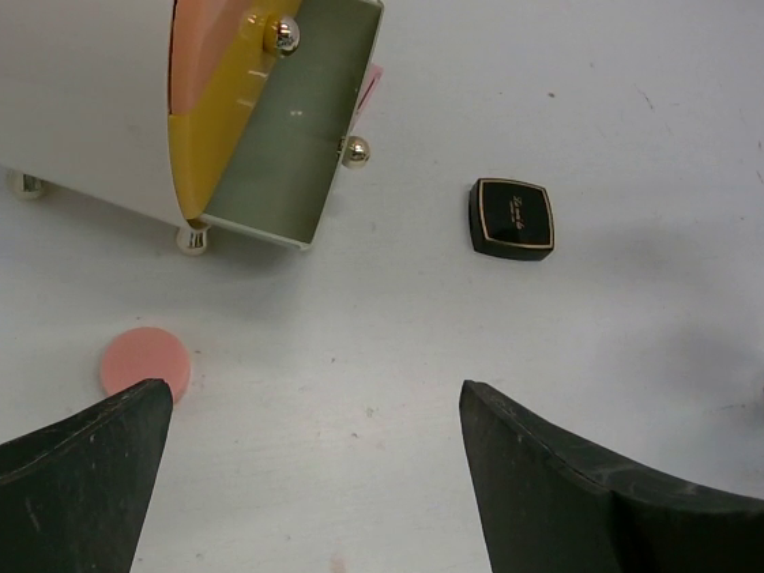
How far ahead of your fingertips is the black-gold compact, counting only the way the gripper faces (mm)?
Answer: 272 millimetres
What advance is still needed to bring the fingertips level with the shiny knob seen at (282, 30) (mm)?
Answer: 236 millimetres
distance left right from fingers to the shiny knob seen at (282, 30) (mm)?
Answer: left: 24 millimetres
does the tool need to go right to center on the black-gold compact
Answer: yes
